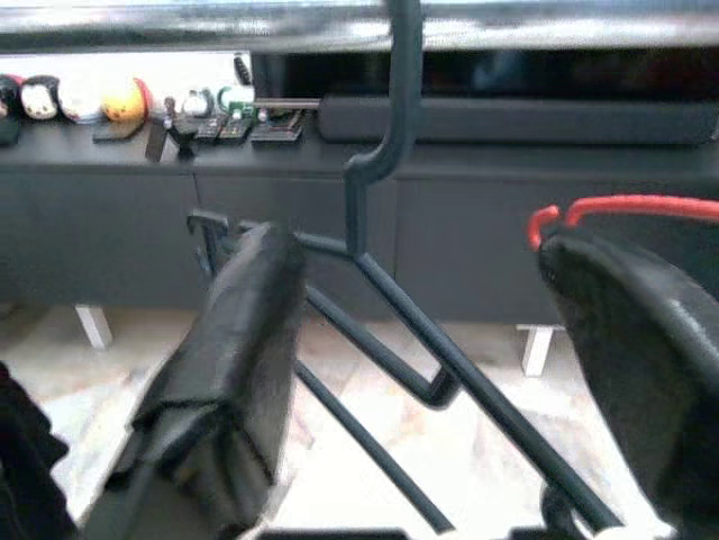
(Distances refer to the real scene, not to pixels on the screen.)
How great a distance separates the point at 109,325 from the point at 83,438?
16.45 inches

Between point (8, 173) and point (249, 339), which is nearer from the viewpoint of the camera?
point (249, 339)

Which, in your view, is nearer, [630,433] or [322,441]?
[630,433]

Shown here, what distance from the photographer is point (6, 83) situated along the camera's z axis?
42.98 inches

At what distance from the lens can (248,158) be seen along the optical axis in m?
0.842

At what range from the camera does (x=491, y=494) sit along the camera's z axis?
858 mm

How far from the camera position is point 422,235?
83.7cm

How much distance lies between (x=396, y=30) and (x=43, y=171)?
3.139ft

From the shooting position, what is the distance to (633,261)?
0.240 ft

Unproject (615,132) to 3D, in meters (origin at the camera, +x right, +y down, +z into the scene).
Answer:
(0.498, -0.255, 0.873)

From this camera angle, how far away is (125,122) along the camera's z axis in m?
1.072

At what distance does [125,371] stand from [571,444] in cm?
108.5

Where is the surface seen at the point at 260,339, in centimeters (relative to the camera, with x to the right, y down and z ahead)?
(-1.4, 1.1, 6.4)

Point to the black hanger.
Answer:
(393,305)

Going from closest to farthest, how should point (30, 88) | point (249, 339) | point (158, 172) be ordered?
point (249, 339) → point (158, 172) → point (30, 88)

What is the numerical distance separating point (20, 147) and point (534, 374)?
124.1 cm

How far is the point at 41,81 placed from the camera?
1.089 meters

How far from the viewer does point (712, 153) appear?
85.3cm
